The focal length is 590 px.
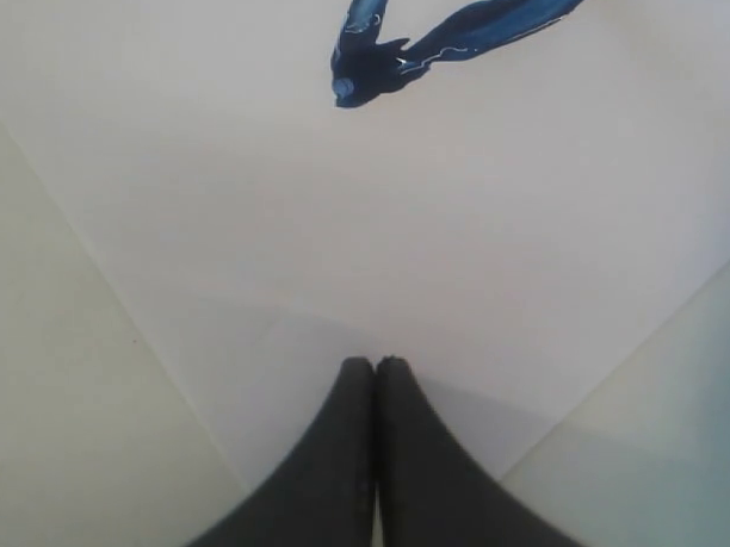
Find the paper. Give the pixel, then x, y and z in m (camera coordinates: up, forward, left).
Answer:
(406, 223), at (0.014, 0.164, -0.012)

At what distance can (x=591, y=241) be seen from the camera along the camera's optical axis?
0.171 metres

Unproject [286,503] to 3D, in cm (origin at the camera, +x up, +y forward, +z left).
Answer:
(-2.7, 7.0, 0.9)

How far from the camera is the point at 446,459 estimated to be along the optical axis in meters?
0.081

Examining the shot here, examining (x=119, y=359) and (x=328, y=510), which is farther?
(x=119, y=359)

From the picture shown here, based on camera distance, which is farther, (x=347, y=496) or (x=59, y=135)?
(x=59, y=135)

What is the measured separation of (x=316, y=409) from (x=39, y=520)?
62mm

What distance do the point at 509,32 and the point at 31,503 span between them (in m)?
0.184

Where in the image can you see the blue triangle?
(465,33)

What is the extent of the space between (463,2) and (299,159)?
0.080m

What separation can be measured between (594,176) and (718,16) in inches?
3.62

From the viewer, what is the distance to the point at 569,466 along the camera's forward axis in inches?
5.82

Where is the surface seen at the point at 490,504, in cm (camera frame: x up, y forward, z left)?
(-2.7, 7.0, -1.5)

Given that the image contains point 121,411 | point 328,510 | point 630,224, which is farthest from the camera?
point 630,224

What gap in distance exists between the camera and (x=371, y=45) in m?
0.180

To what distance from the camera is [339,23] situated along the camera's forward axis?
179 mm

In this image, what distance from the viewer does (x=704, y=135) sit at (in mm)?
191

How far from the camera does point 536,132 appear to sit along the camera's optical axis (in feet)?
0.595

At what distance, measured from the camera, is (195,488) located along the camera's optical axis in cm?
13.3
